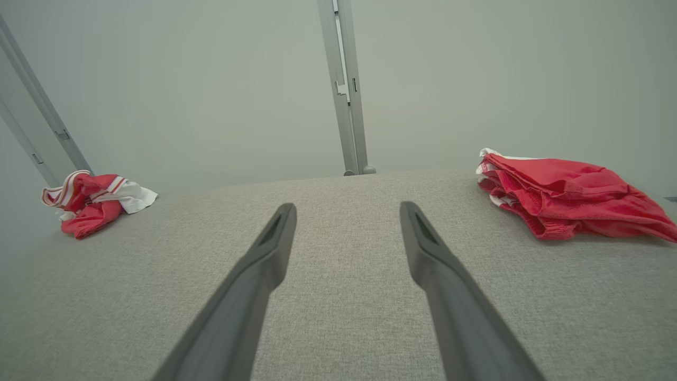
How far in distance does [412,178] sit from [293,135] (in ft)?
1.34

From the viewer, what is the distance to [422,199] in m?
0.36

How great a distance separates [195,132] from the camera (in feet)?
2.51

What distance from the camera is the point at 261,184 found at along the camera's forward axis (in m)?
0.49

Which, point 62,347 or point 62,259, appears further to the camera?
point 62,259

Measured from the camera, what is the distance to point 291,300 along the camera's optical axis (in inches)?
9.65

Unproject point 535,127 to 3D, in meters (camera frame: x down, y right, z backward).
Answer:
(-0.154, 0.497, -0.641)

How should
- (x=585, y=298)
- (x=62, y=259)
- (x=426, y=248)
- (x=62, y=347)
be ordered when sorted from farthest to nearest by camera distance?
(x=62, y=259), (x=62, y=347), (x=585, y=298), (x=426, y=248)

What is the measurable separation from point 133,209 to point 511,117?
85.1 centimetres

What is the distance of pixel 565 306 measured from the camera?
0.20 meters

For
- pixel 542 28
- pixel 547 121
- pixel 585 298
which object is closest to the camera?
pixel 585 298

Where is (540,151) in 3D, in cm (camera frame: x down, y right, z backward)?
(-9.9, 52.9, -66.5)

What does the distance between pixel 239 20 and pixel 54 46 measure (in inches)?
22.59

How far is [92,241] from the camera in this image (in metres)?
0.40

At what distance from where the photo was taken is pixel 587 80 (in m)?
0.58

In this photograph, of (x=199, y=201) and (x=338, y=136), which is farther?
(x=338, y=136)

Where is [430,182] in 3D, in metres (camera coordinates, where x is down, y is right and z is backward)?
(-0.010, 0.144, -0.404)

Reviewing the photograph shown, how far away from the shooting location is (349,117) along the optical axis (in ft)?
2.26

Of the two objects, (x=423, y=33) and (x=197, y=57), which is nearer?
(x=423, y=33)

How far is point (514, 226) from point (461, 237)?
0.06 meters

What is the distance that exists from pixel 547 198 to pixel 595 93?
1.893ft

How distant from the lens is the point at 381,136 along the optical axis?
0.70 m

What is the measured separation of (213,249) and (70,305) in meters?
0.17
